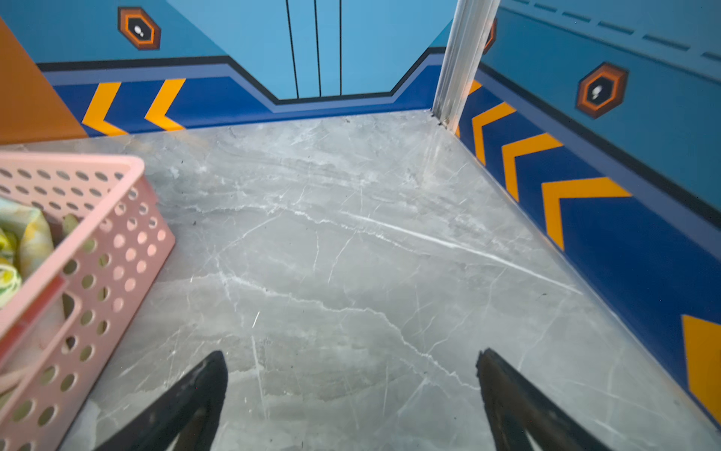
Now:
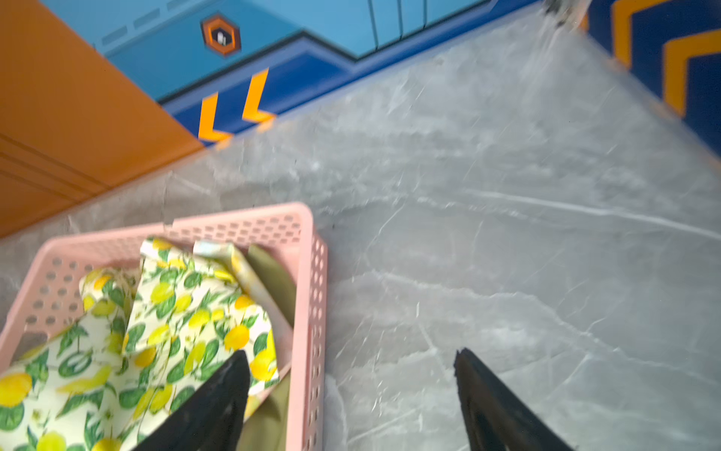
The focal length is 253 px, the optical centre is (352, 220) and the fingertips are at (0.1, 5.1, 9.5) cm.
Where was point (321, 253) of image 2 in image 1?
[158, 238]
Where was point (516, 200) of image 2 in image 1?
[384, 226]
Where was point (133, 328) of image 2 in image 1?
out of view
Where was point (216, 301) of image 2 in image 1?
out of view
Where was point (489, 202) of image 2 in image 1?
[360, 224]
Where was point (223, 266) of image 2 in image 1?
[8, 234]
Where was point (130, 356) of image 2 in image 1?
out of view
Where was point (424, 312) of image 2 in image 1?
[263, 322]
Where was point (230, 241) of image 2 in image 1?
[37, 206]
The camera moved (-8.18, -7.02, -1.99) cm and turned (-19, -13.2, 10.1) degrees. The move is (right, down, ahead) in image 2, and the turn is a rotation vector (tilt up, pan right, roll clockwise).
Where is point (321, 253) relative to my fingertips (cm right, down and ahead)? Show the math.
In image 1: (158, 238)
Lens distortion: small
Corrected for the turn = (158, 238) rotated by (19, 13.2, -10.1) degrees = (235, 181)
Disparity in x = 235 - 321 = -86 px
Pixels from centre = 235 - 352 = -117 px
Depth = (focal length * move right - pixels from centre * move ahead) / disparity = (253 * (-8.18) - (-117) * (-1.99)) / (-86) = (-2069.54 - 232.83) / (-86) = -2302.37 / (-86) = 26.8 cm
Right of the camera ≈ -3.3 cm
Down from the camera ≈ 3.3 cm
Offset = (right, down, depth) - fingertips = (-3.3, 3.3, 26.8) - (0.1, 5.1, 9.5) = (-3.4, -1.8, 17.3) cm
Between the fingers? no
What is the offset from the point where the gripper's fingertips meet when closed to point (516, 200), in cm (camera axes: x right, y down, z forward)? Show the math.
In image 1: (384, 226)
Lens distortion: small
Corrected for the turn = (384, 226) rotated by (19, 13.2, -10.1) degrees = (443, 125)
Disparity in y = 125 - 200 = -75 px
Pixels from centre = 125 - 220 = -95 px
Depth = (focal length * move down - pixels from centre * move ahead) / disparity = (253 * (-7.02) - (-95) * (-1.99)) / (-75) = (-1776.06 - 189.05) / (-75) = -1965.11 / (-75) = 26.2 cm
Right of the camera ≈ 17.0 cm
Down from the camera ≈ -1.9 cm
Offset = (right, down, depth) - fingertips = (17.0, -1.9, 26.2) - (0.1, 5.1, 9.5) = (16.9, -7.0, 16.7) cm
Between the fingers? no
